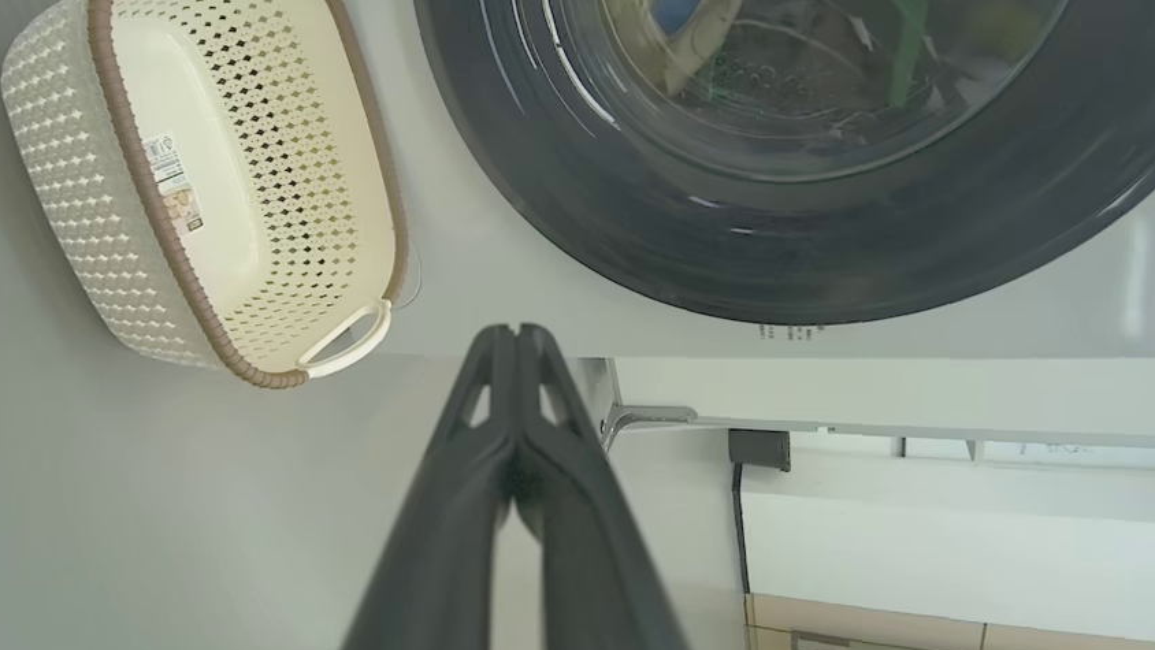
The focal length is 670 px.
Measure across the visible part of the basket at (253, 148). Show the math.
True size ≈ 24.1 cm
Endpoints: (48, 219), (376, 107)
Apparent size = √((376 - 48)² + (219 - 107)²) = 347 px
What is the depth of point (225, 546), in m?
0.54
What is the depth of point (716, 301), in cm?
45.8
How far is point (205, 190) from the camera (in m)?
0.54
